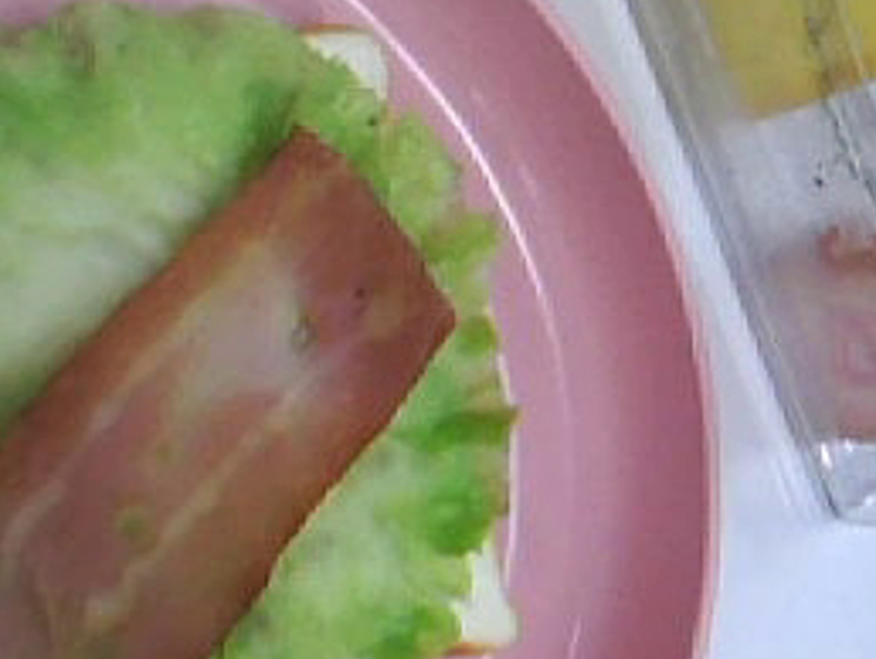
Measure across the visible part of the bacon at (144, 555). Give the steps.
Physical span ≈ 4.2 cm
Opposite edges: (15, 430), (225, 633)
Apparent span = √((225 - 15)² + (633 - 430)²) = 292 px
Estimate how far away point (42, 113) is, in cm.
23.7
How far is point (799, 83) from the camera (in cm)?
33.7
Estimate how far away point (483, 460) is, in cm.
27.8
